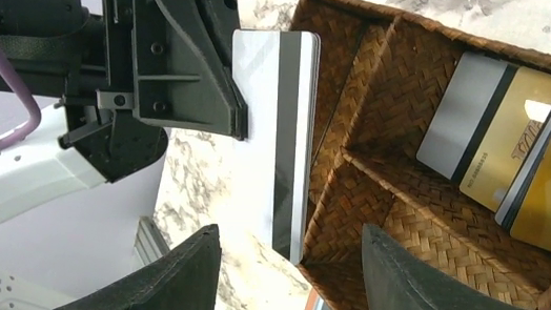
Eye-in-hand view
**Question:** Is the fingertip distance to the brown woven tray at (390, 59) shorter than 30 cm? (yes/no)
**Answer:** yes

